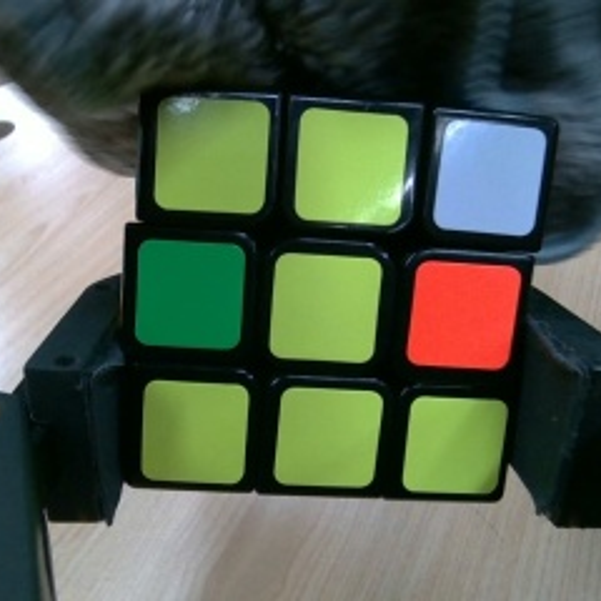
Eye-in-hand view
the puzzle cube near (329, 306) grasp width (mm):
60
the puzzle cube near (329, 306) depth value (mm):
81
